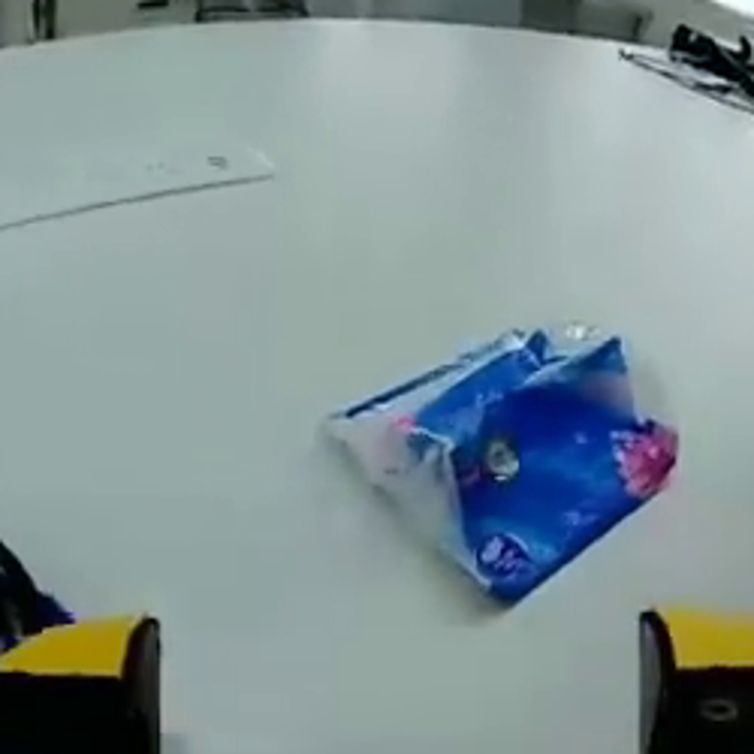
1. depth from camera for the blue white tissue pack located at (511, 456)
~25.7 centimeters.
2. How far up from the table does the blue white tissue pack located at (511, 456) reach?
~3.6 centimeters.
